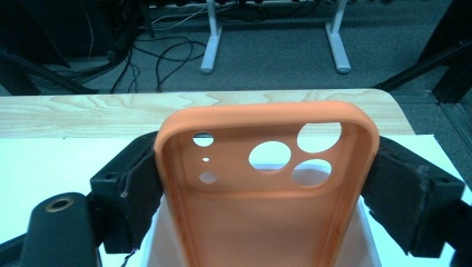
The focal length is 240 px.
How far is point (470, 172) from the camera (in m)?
0.888
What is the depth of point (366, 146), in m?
0.079
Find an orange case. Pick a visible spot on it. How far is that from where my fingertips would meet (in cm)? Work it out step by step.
Where the fingertips would meet: at (254, 147), depth: about 11.2 cm
Orange case: at (254, 219), depth: about 10.5 cm
Ahead = object depth - fingertip depth = 10.5 - 11.2 = -0.7 cm
Right of the fingertips: about -0.1 cm
Down from the fingertips: about 3.1 cm
Straight-line distance = sqrt(ahead^2 + right^2 + down^2) = sqrt((-0.7)^2 + (-0.1)^2 + 3.1^2) = 3.2 cm
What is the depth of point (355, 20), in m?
1.599
